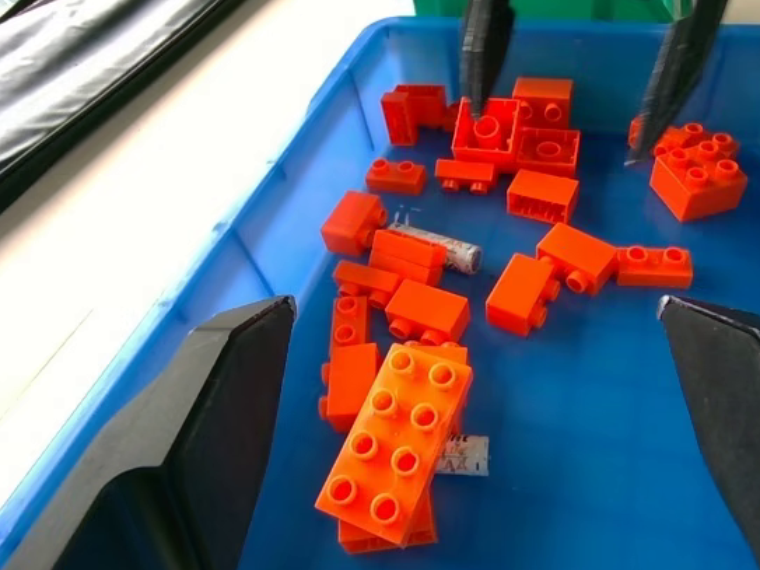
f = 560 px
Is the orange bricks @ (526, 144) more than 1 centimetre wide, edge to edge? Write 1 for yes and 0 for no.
1
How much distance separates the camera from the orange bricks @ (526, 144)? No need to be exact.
27 centimetres from the camera.
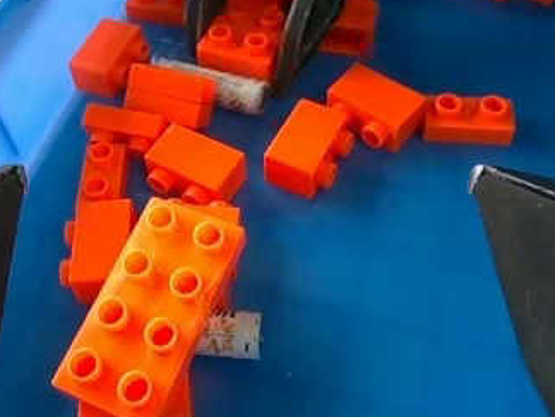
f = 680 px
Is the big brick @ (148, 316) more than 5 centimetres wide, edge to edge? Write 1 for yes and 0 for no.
0
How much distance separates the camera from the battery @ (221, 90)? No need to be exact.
25 centimetres from the camera.
